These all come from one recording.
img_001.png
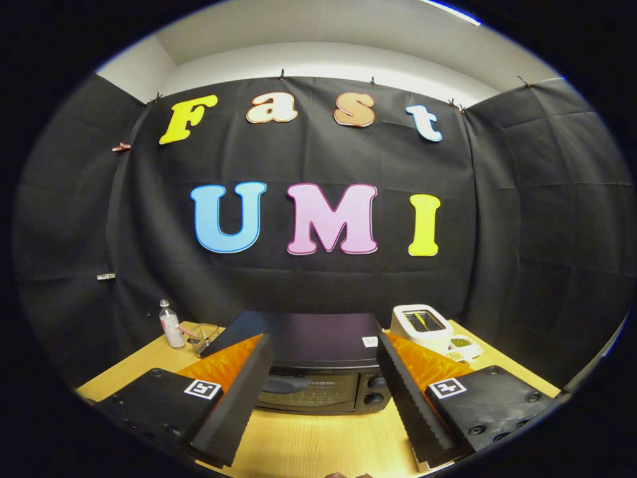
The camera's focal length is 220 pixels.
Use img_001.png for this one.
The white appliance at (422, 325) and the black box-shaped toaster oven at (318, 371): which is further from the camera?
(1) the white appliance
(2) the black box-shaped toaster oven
1
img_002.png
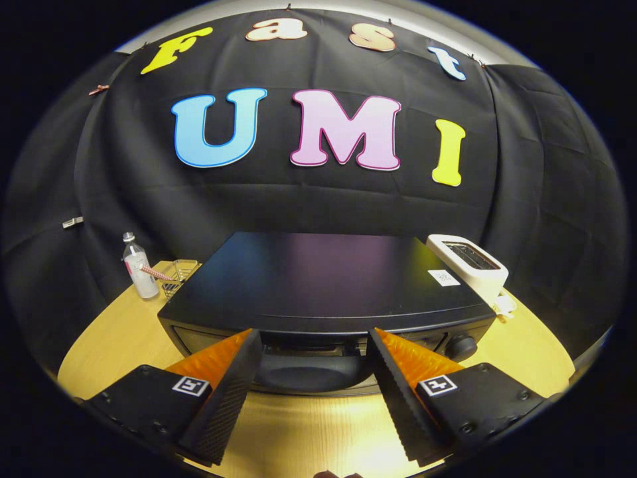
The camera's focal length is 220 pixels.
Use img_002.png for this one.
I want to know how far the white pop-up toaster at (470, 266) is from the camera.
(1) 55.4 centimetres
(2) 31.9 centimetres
2
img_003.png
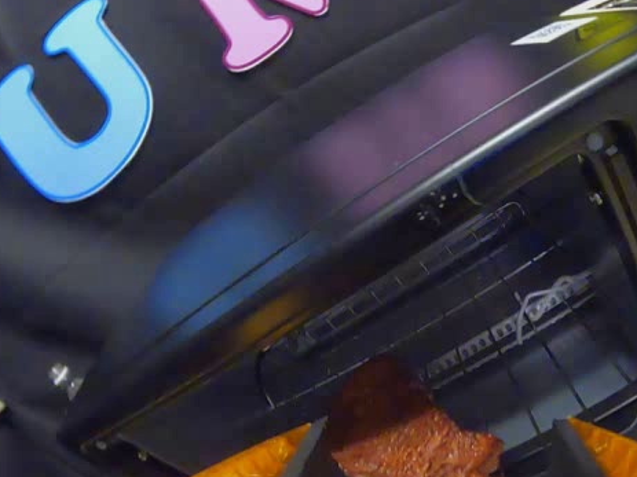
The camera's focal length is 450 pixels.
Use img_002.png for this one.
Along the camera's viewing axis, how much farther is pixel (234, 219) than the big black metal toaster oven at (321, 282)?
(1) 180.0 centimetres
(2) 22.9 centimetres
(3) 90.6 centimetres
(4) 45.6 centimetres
4
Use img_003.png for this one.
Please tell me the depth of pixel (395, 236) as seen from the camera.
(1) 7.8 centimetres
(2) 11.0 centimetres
2
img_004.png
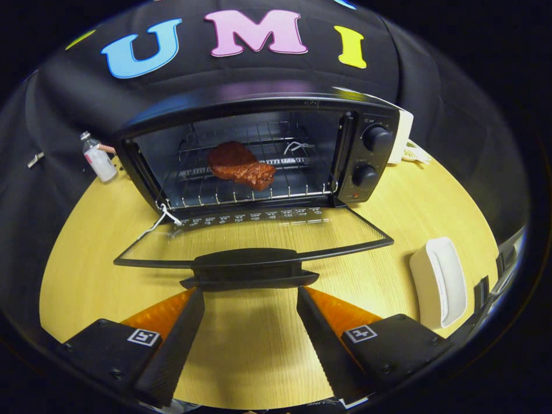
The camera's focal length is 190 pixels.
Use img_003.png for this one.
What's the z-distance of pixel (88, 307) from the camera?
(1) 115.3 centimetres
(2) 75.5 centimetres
2
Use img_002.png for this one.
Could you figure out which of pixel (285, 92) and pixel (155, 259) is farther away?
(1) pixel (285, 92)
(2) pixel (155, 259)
2
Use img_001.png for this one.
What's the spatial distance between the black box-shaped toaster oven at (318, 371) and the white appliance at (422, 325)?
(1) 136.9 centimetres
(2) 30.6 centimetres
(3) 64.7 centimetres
2
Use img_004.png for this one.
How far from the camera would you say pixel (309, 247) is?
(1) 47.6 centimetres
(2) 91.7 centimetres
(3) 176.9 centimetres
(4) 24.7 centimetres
4
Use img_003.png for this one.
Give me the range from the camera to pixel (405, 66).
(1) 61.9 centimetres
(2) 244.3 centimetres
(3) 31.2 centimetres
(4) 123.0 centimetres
1
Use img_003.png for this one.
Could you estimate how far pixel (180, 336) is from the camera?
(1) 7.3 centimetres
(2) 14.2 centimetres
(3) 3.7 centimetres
2
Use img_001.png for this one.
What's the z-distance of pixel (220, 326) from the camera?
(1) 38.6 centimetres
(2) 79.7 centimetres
2
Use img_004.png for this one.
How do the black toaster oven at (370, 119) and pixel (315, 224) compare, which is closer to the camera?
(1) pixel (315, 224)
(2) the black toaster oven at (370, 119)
2
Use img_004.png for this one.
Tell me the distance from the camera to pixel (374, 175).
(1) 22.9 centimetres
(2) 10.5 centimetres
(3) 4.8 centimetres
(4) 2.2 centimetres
1
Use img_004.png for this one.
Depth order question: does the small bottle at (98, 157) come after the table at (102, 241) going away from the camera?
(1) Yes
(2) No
1
